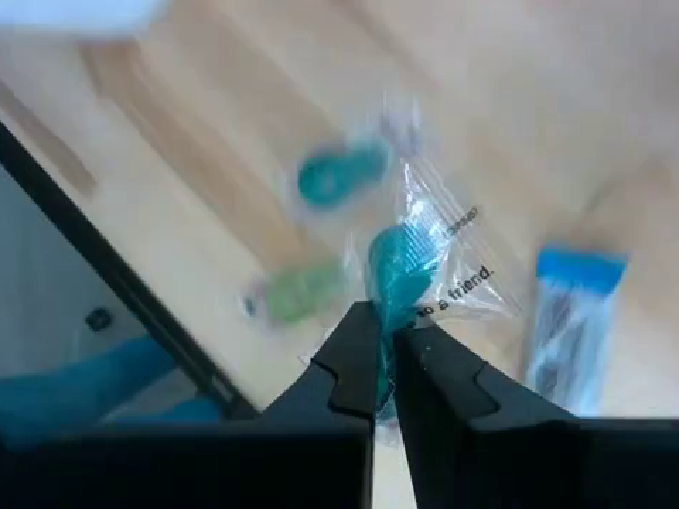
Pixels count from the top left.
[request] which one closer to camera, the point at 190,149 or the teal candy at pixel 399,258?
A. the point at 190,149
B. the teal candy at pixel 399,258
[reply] B
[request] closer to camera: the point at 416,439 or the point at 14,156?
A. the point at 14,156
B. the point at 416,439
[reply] B
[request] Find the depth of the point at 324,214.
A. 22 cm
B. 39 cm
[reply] A
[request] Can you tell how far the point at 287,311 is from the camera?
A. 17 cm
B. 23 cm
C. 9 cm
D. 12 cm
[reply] B
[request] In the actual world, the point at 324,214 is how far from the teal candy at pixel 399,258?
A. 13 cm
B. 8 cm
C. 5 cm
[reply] A
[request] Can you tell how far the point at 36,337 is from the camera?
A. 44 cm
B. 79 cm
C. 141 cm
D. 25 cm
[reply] C
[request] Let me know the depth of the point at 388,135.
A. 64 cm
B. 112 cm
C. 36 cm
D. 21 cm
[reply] D
